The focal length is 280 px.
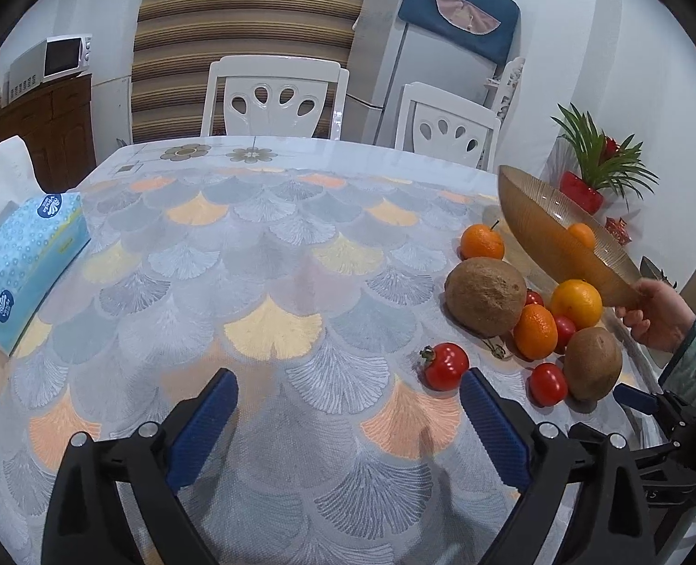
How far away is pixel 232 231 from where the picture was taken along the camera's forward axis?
21.4cm

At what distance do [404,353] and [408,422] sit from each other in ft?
0.144

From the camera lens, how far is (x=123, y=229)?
18.9 cm

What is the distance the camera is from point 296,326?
163 millimetres

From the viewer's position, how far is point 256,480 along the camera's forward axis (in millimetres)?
96

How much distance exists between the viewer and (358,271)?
0.688ft

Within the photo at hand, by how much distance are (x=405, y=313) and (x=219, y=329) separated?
0.390ft

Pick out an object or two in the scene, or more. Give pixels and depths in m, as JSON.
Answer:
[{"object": "tabletop", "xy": [264, 284], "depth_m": 0.182}]

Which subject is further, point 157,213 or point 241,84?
point 241,84

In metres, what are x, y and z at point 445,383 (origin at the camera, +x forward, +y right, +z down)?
(0.140, 0.052, 0.054)

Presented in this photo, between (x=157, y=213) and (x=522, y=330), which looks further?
(x=157, y=213)

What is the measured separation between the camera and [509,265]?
18.0 centimetres

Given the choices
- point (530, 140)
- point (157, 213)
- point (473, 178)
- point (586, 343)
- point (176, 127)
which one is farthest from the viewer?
point (176, 127)

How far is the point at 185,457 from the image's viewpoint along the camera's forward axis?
6.1cm

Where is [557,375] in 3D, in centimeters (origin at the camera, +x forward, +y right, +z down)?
(14.5, 14.0, 6.0)

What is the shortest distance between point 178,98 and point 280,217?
5.382ft

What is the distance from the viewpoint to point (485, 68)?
86.8cm

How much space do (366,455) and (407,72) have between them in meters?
1.204
